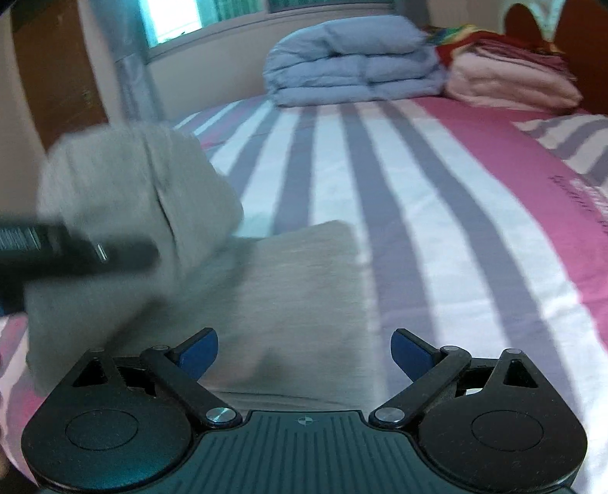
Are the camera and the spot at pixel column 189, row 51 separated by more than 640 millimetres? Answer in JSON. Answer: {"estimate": true}
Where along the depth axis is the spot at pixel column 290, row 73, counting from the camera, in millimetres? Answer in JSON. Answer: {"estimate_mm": 760}
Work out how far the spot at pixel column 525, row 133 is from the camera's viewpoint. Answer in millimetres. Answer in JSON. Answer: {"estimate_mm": 474}
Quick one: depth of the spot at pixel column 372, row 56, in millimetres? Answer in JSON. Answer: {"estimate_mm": 705}
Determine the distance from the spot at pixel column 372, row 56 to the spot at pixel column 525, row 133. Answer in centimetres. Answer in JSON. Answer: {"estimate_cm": 48.9}
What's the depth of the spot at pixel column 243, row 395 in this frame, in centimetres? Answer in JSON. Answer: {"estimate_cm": 16.9}
